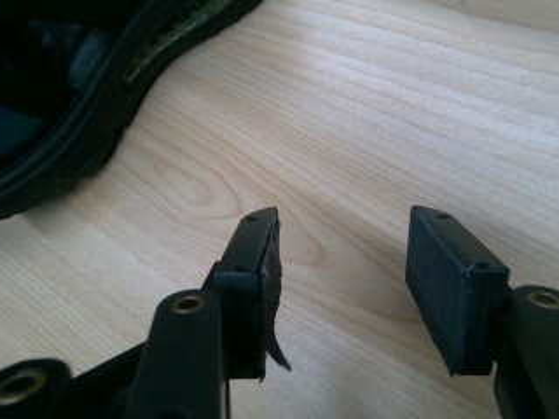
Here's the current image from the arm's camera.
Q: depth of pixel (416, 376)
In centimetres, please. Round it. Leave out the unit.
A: 11
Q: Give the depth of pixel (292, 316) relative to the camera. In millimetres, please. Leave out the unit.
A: 130
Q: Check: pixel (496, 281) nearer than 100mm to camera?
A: Yes.
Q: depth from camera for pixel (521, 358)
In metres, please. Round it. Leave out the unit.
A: 0.06
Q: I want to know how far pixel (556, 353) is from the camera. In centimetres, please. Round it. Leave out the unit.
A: 5
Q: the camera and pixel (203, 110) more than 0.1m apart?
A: Yes.
